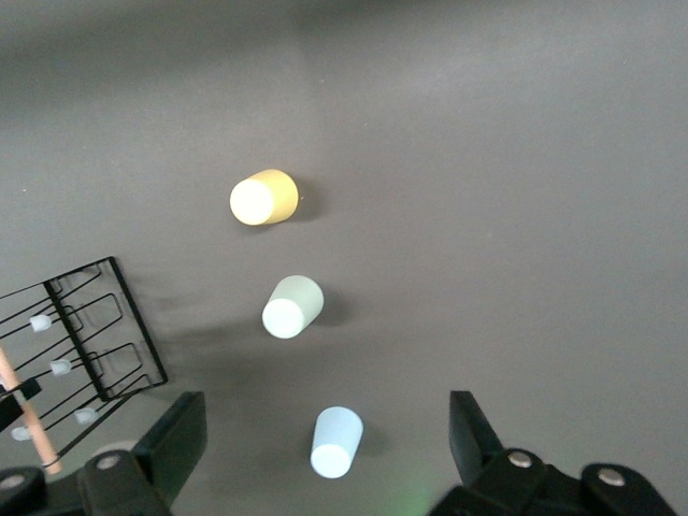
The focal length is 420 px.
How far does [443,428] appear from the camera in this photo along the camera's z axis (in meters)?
0.654

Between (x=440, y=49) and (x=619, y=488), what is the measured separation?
0.538 meters

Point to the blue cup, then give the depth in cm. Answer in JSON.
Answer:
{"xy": [335, 441], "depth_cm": 59.9}

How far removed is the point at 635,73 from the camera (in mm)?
502

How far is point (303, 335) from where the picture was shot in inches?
25.42

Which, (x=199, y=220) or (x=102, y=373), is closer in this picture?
(x=199, y=220)

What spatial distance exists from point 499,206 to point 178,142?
0.459 meters

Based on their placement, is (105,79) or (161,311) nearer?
(105,79)

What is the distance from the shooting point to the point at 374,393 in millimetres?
654

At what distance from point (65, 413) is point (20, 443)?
4.94 inches

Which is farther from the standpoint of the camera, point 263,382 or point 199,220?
point 263,382

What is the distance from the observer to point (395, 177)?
1.867ft

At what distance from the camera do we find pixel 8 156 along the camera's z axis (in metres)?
0.636

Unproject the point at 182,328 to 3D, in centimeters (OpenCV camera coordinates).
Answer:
(-26.6, 11.1, 67.0)

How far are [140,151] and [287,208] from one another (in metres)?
0.243

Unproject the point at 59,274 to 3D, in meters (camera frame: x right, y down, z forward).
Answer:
(-0.470, 0.025, 0.674)

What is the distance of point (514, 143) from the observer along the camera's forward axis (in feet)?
1.767

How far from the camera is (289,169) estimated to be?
0.585 meters
